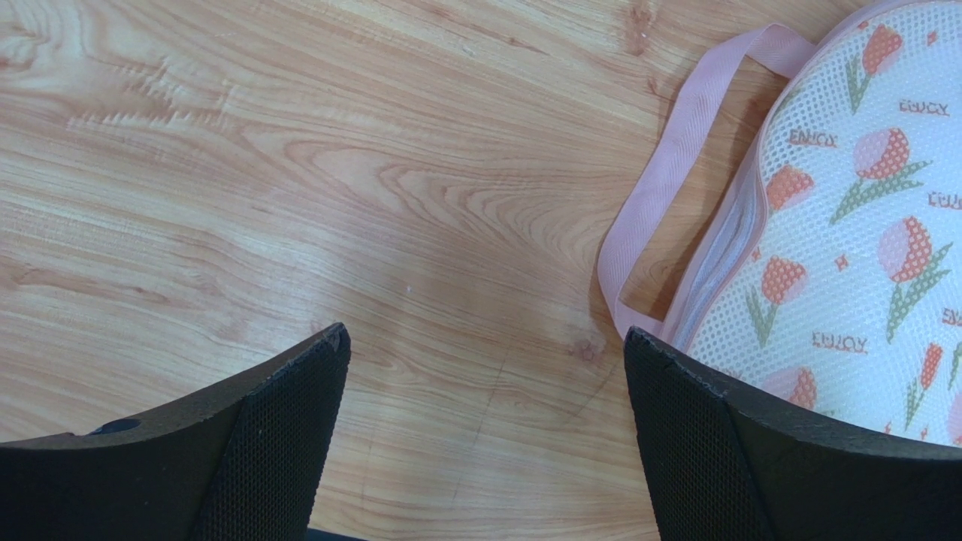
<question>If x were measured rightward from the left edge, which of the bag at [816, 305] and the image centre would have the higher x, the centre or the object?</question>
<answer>the object</answer>
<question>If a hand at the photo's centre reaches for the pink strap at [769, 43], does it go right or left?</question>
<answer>right</answer>
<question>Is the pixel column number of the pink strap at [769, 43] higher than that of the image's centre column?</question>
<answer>yes</answer>
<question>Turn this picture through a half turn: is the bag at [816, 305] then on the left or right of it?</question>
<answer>left</answer>
